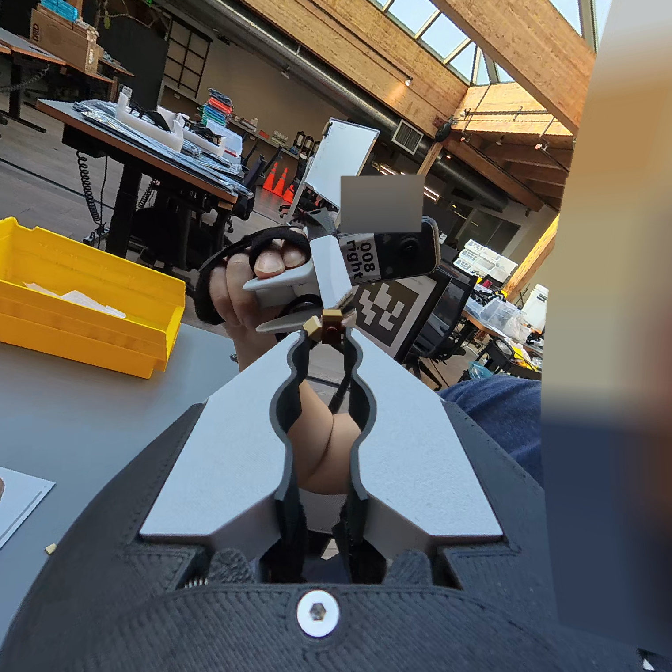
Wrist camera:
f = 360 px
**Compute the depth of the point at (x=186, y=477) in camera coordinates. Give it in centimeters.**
7.2

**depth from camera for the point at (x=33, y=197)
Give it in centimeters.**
270.3

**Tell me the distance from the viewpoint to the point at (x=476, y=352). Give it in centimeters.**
496.8

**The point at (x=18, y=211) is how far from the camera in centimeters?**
241.8

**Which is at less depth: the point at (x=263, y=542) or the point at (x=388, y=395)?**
point at (x=263, y=542)

